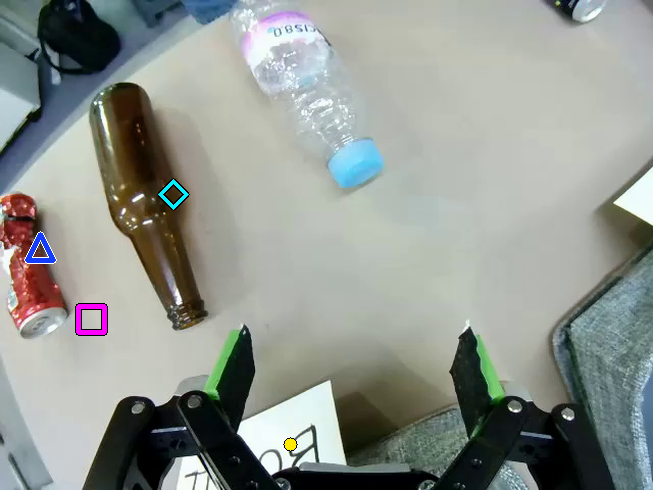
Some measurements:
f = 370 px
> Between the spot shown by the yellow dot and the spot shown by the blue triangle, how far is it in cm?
30.2 centimeters.
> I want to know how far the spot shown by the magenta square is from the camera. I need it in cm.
27.2 centimeters.
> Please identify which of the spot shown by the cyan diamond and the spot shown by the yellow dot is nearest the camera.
The spot shown by the yellow dot.
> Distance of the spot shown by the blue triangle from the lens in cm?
28.9 centimeters.
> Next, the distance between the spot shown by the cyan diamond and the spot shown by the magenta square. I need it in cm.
13.9 centimeters.
